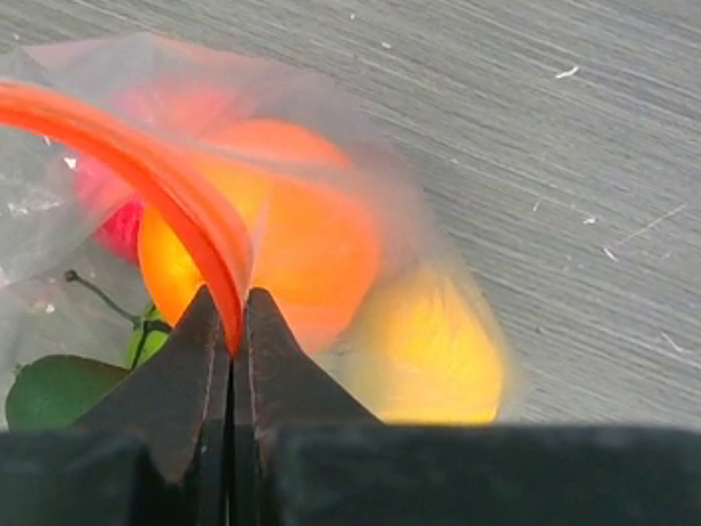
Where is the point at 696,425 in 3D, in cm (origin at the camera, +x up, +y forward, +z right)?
(-7.2, 37.9, 15.3)

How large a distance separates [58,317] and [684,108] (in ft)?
1.023

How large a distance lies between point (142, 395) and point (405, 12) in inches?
12.76

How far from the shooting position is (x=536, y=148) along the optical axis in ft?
1.253

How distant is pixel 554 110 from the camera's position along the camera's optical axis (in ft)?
1.263

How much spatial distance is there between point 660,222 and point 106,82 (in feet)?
0.880

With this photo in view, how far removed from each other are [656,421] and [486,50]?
0.187 metres

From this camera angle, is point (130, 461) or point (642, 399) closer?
point (130, 461)

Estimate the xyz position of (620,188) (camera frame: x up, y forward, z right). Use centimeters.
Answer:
(3.6, 38.5, 12.5)

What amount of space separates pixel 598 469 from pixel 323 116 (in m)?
0.343

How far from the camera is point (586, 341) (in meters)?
0.376

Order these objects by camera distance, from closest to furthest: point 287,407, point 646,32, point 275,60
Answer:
1. point 287,407
2. point 275,60
3. point 646,32

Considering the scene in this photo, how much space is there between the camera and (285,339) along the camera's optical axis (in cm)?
11.4

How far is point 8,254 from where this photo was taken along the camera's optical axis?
343 millimetres

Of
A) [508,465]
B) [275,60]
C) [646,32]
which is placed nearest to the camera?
[508,465]

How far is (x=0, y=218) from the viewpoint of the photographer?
1.127 ft

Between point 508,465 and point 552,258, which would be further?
point 552,258

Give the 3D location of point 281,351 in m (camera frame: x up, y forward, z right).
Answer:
(-0.012, 0.108, -0.010)

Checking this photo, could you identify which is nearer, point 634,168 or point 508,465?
point 508,465

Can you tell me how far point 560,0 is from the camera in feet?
1.284

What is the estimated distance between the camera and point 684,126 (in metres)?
0.393

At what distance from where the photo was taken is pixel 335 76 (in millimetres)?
372

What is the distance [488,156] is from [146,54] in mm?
170
